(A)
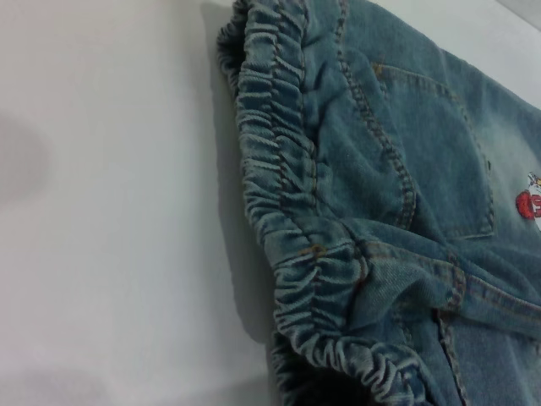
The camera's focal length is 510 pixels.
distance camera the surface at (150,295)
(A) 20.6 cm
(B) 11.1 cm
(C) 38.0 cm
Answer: A
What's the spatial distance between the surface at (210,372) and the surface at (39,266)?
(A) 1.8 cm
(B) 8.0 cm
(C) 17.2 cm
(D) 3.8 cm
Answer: B
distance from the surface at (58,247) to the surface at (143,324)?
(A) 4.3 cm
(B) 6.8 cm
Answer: A
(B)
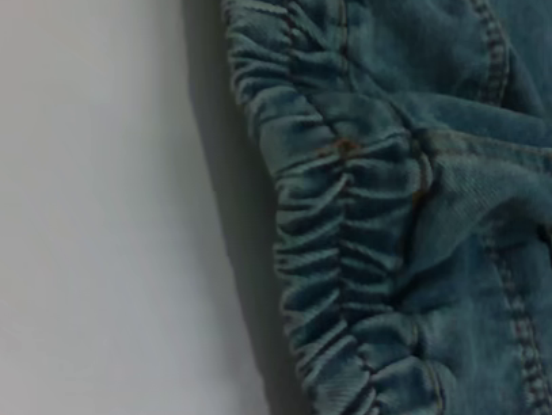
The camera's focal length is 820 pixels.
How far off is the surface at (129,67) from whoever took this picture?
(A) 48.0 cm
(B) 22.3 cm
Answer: B
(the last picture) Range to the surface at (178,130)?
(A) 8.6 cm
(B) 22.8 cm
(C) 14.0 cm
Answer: B
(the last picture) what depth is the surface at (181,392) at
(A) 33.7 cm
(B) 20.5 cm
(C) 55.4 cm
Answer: B
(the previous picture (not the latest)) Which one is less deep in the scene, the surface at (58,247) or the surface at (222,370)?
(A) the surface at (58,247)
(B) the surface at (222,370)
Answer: A
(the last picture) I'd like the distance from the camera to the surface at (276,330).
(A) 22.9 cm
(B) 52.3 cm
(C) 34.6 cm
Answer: A
